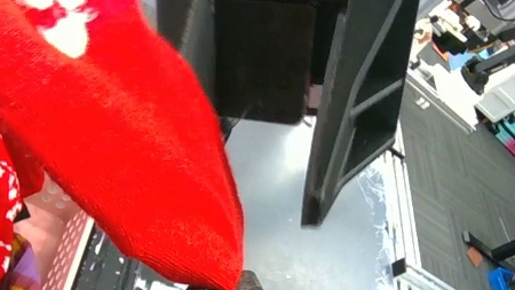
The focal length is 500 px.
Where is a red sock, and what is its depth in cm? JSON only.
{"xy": [84, 83], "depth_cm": 10.4}
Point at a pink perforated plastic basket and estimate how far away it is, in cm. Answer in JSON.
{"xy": [57, 228], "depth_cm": 50.2}
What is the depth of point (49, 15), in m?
0.100
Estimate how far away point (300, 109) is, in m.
0.207
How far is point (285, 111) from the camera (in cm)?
20.9
